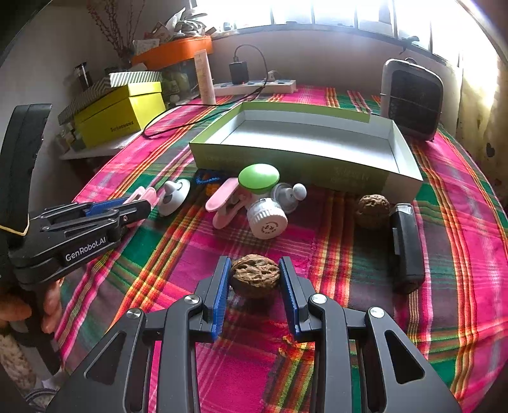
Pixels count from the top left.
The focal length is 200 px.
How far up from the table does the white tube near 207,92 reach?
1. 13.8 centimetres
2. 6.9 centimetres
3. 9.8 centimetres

1.

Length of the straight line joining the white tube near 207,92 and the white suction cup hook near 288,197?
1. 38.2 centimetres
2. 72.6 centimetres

1.

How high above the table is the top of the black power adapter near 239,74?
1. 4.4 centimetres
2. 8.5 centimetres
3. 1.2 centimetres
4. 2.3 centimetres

2.

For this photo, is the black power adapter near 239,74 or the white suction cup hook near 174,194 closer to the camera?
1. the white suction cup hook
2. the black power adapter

1.

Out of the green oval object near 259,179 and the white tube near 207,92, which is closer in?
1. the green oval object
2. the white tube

1.

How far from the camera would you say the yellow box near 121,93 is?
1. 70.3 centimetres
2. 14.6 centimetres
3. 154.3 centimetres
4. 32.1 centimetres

4.

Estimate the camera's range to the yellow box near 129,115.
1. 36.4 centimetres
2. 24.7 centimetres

1.

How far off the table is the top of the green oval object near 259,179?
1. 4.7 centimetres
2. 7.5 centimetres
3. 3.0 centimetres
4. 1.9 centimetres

3.

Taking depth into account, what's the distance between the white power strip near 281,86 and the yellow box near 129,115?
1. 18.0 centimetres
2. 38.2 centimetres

2.

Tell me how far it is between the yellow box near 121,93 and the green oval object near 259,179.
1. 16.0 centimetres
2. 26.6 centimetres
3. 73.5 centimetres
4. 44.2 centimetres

4.

